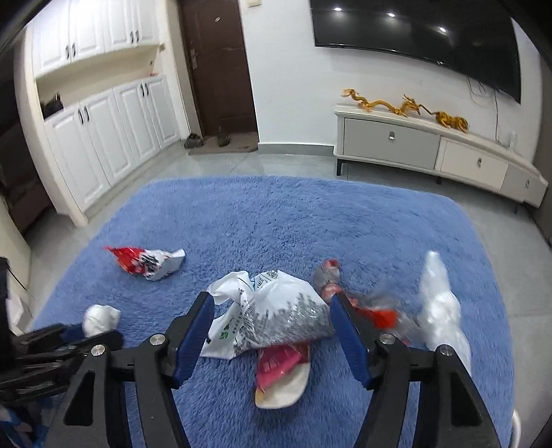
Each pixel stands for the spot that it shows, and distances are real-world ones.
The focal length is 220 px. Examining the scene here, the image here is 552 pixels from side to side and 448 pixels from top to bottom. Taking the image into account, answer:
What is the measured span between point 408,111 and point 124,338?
5.072 feet

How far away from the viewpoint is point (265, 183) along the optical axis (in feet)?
1.023

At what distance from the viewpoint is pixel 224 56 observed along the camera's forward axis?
5.570 ft

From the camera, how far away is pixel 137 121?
1.600m

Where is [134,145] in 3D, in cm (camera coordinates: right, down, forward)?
(-132.0, -77.0, 164.8)

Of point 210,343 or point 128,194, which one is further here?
point 128,194

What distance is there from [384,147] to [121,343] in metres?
1.336

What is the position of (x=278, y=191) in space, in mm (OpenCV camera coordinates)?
(3, -44, 292)

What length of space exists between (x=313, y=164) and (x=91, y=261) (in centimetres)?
141.0

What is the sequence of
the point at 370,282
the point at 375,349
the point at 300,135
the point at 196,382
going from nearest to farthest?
the point at 375,349
the point at 196,382
the point at 370,282
the point at 300,135

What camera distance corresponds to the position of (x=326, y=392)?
0.348 feet

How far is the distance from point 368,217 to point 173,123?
2.500 m

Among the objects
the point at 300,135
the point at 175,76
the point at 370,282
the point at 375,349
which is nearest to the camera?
the point at 375,349

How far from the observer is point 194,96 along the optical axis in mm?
2077

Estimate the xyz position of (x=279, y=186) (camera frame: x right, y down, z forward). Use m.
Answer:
(0.005, -0.053, 0.302)

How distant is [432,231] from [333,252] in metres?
0.128

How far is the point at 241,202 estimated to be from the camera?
0.925 ft

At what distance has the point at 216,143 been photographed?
211.9 centimetres

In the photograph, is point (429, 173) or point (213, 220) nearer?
point (213, 220)

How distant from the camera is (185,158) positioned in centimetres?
198.0

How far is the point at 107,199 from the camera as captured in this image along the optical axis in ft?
4.847

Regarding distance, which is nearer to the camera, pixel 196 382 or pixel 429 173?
pixel 196 382

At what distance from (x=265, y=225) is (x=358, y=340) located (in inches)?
7.08
